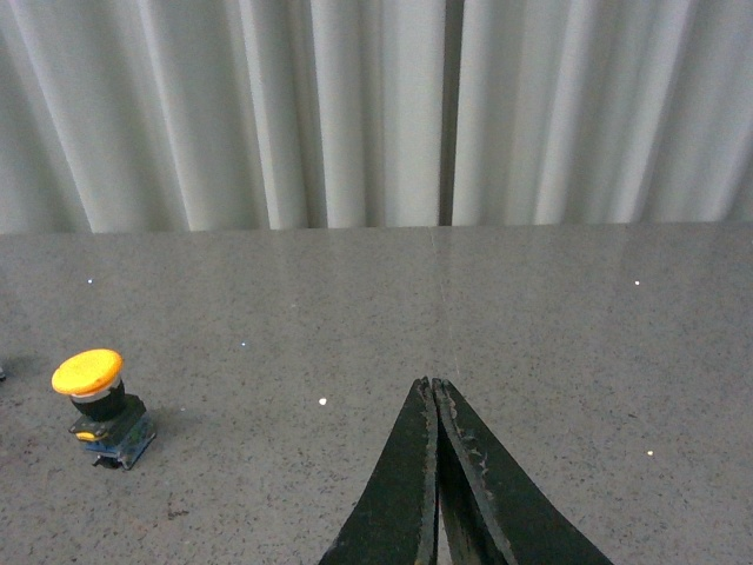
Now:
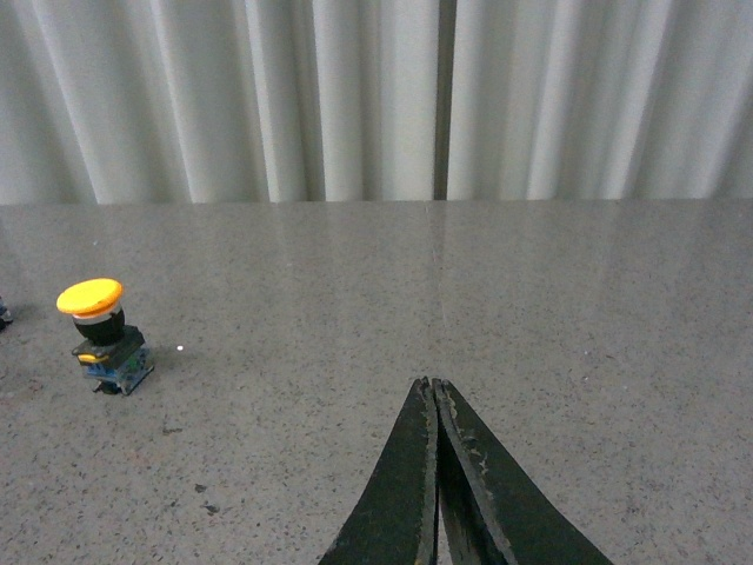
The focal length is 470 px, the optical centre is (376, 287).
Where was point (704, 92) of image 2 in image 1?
[716, 114]
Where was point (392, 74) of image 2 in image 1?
[396, 98]
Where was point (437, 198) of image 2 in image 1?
[441, 223]
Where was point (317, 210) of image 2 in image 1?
[319, 238]
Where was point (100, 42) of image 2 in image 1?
[92, 68]
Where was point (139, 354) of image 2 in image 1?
[140, 425]
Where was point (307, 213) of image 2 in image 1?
[310, 243]
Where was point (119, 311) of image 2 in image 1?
[118, 384]
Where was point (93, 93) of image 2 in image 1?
[85, 120]
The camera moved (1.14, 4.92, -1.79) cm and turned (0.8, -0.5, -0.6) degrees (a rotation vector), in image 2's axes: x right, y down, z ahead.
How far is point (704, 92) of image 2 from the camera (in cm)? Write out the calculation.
Match in image 1: (716, 114)
Lens distortion: small
With the camera's turn undone = (716, 114) rotated by (-0.8, 0.5, 0.6) degrees = (722, 124)
Shift in y = 124 - 92 = 32 px
Pixels from centre = 124 - 287 = -163 px
Depth = (focal length * move down - pixels from centre * move ahead) / shift = (470 * 4.92 - (-163) * (-1.79)) / 32 = (2312.4 - 291.77) / 32 = 2020.63 / 32 = 63.1 cm
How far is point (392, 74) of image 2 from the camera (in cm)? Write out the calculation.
Match in image 1: (396, 98)
Lens distortion: small
With the camera's turn undone = (396, 98) rotated by (-0.8, 0.5, 0.6) degrees = (402, 106)
Shift in y = 106 - 74 = 32 px
Pixels from centre = 106 - 287 = -181 px
Depth = (focal length * move down - pixels from centre * move ahead) / shift = (470 * 4.92 - (-181) * (-1.79)) / 32 = (2312.4 - 323.99) / 32 = 1988.41 / 32 = 62.1 cm
